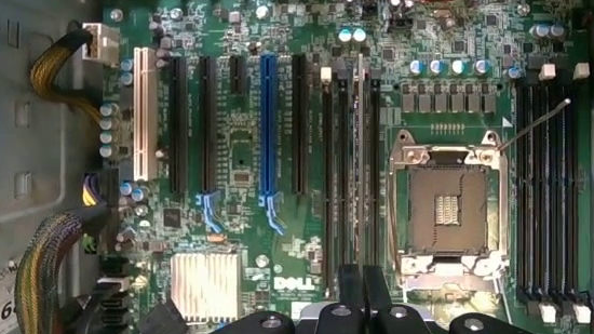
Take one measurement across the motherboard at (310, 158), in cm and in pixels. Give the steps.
Actual size ~ 32.1 cm
Opposite edges: (104, 158), (589, 158)
Size in the image = 589 - 104 = 485 px
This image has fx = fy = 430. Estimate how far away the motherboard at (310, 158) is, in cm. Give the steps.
Depth = focal length * actual size / size in the image = 430 * 32.1 / 485 = 28.5 cm
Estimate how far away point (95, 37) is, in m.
0.265
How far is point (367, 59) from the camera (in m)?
0.281
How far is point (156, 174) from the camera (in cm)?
28.3
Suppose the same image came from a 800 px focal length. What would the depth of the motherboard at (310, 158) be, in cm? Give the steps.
Depth = focal length * actual size / size in the image = 800 * 32.1 / 485 = 52.9 cm
